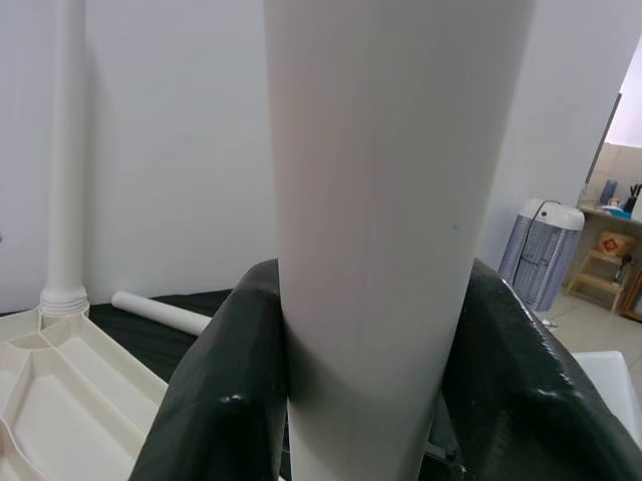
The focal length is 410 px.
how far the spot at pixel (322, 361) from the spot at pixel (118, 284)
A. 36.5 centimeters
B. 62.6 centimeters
B
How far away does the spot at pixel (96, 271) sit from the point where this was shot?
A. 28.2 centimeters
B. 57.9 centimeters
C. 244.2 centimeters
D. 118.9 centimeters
B
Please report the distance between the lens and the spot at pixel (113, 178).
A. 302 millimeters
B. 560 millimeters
B
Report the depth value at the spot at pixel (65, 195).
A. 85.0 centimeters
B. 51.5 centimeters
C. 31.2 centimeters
B
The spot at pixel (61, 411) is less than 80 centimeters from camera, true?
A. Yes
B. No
A
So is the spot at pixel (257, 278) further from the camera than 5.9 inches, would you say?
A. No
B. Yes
A
